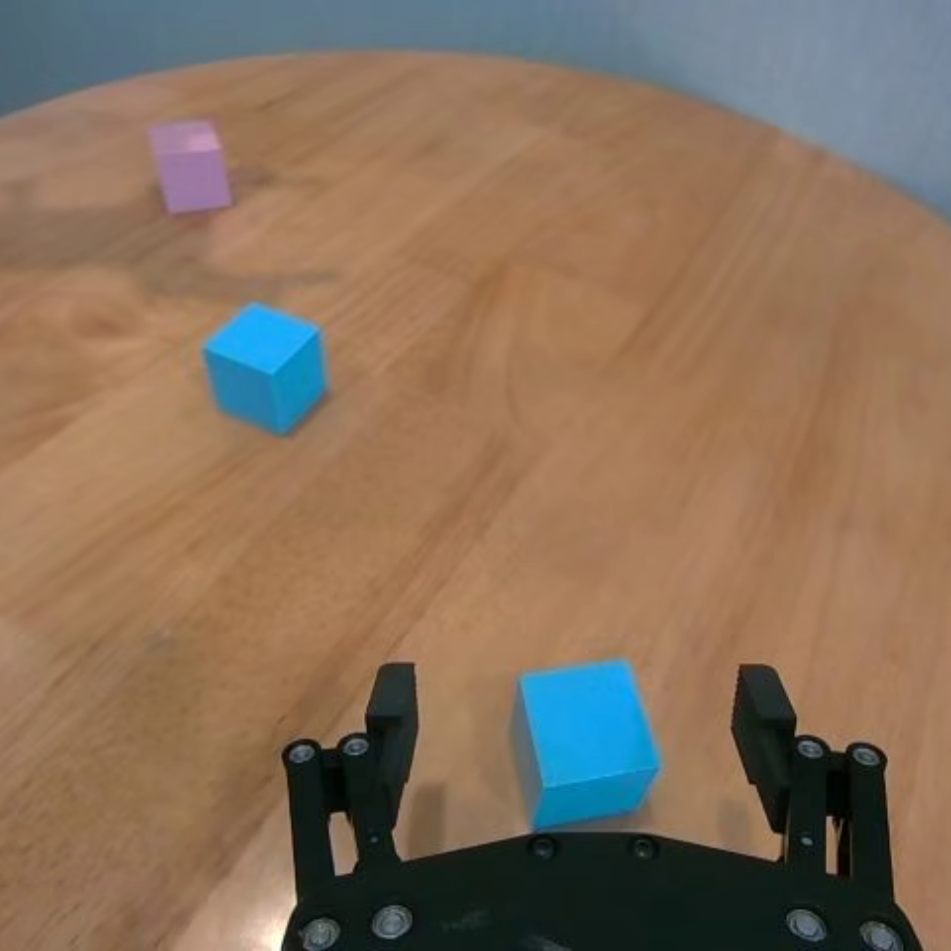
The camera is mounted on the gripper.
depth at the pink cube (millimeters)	361
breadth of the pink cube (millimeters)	30
